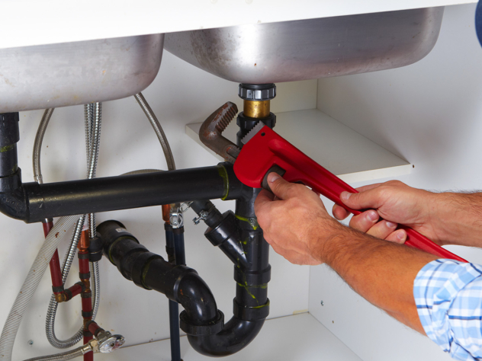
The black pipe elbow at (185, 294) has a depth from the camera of 1.29 m.
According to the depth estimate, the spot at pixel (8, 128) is 1.10 m from the camera.
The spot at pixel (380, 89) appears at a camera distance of 1.40 m.
